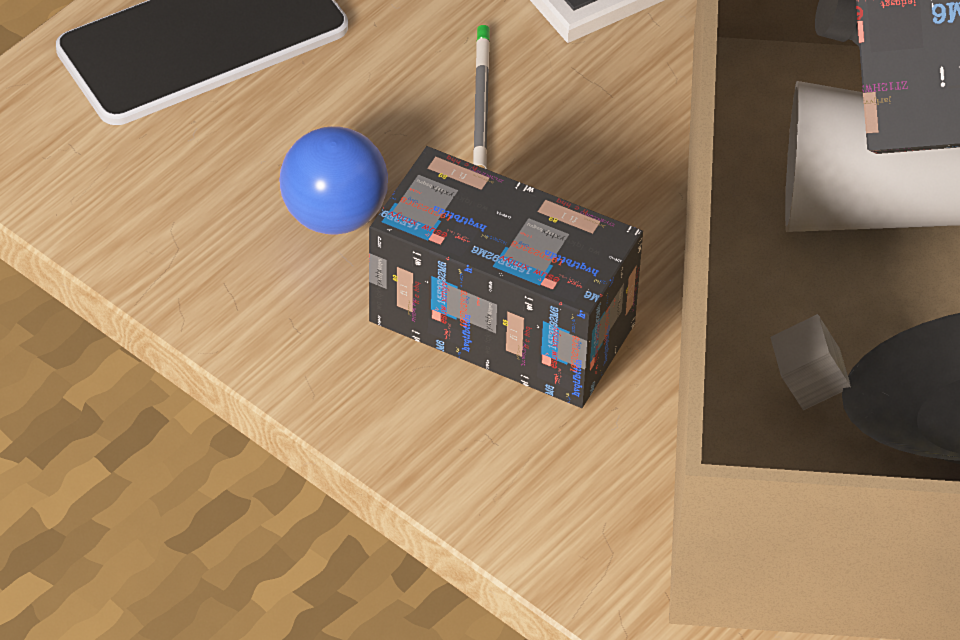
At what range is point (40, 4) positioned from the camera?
3.171m

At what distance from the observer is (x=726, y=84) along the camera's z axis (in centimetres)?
193.2

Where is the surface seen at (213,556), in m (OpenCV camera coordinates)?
(-0.211, 0.187, 2.790)

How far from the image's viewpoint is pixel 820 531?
5.388 feet

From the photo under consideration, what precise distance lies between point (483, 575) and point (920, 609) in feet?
0.700

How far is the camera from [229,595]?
276.7 cm

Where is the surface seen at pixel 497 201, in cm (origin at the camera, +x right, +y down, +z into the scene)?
(0.9, -6.0, 177.8)

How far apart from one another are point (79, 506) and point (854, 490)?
130.1 centimetres

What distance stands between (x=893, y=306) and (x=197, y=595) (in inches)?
41.45

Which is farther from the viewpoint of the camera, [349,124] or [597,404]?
[349,124]

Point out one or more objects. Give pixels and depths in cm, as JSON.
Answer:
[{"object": "ball", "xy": [333, 180], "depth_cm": 181.9}, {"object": "pen", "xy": [481, 96], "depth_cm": 191.7}]

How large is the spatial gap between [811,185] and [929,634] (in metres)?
0.251

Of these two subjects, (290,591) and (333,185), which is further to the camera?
(290,591)

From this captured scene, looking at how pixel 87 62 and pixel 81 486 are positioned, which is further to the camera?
pixel 81 486

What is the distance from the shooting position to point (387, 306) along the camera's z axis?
71.11 inches

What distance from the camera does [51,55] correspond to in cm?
193.9

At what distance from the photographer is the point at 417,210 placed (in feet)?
5.817

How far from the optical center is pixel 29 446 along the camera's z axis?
2.855 meters
